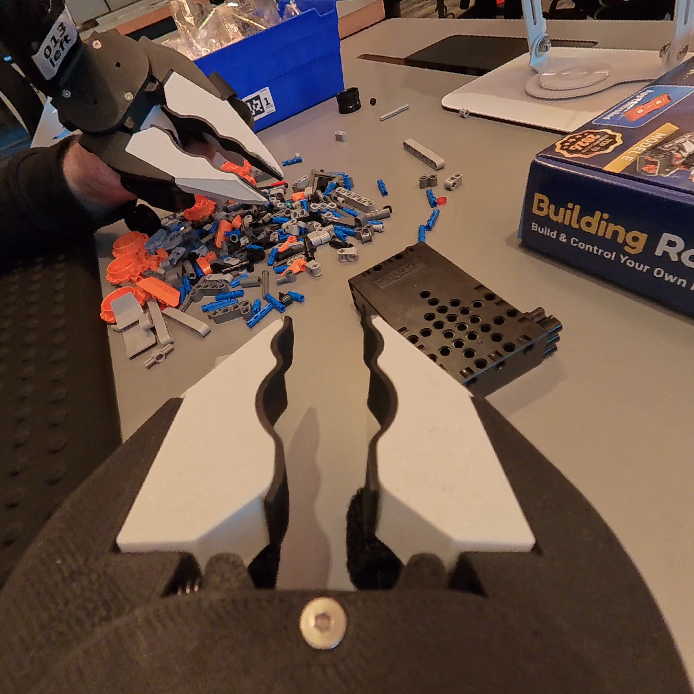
* **the point at [382, 607] camera range (cm):** 5.0
* **the point at [212, 45] vs the point at [570, 396] closest:** point at [570, 396]
* **camera depth of the point at [25, 408] (cm):** 24.3
